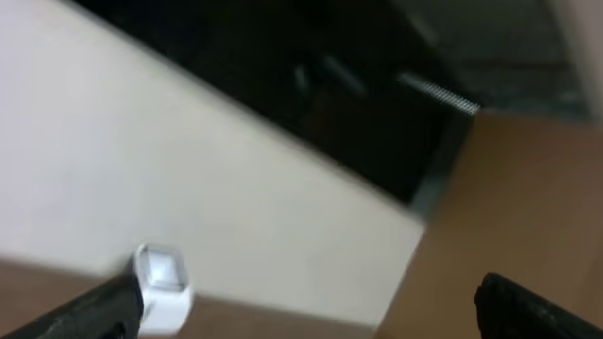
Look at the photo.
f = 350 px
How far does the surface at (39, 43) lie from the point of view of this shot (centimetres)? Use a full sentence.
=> The surface at (39, 43) appears at a camera distance of 47.5cm.
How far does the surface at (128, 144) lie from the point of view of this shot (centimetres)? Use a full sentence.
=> The surface at (128, 144) appears at a camera distance of 56.9cm.
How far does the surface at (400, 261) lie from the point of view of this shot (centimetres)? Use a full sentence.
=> The surface at (400, 261) appears at a camera distance of 110.0cm.
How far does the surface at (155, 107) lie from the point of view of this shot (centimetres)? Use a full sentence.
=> The surface at (155, 107) appears at a camera distance of 57.4cm.
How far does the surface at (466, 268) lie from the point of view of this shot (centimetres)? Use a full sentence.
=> The surface at (466, 268) appears at a camera distance of 94.0cm.
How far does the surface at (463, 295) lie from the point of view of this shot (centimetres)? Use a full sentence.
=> The surface at (463, 295) appears at a camera distance of 91.6cm.
